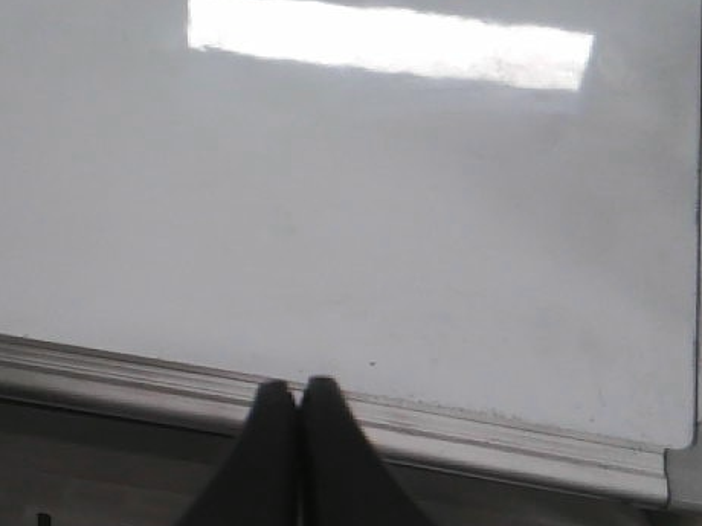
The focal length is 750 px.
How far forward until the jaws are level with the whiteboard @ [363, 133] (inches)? Approximately 7.6 in.
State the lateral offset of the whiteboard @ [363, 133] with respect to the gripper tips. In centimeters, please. 2.9 cm to the right, approximately.
